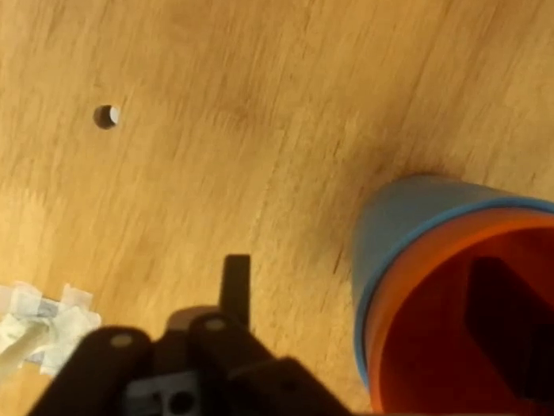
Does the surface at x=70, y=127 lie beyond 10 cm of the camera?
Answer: yes
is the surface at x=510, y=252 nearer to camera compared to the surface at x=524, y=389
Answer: no
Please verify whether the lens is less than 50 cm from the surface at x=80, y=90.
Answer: yes
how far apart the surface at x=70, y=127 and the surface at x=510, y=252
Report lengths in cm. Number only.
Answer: 17.5
